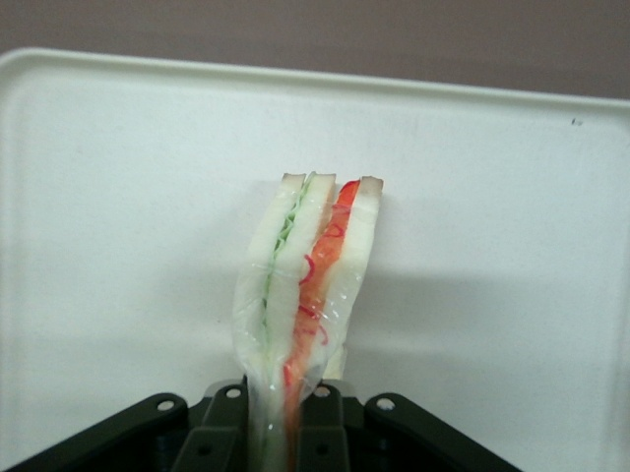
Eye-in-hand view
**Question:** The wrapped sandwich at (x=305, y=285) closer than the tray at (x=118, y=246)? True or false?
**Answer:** True.

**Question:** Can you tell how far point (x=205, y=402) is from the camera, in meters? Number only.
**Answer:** 0.121

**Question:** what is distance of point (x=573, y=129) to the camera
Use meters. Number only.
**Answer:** 0.215

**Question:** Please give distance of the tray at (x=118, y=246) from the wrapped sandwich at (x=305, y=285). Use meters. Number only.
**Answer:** 0.132

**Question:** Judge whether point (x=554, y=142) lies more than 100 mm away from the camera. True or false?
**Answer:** True.

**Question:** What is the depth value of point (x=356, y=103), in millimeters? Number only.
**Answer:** 210

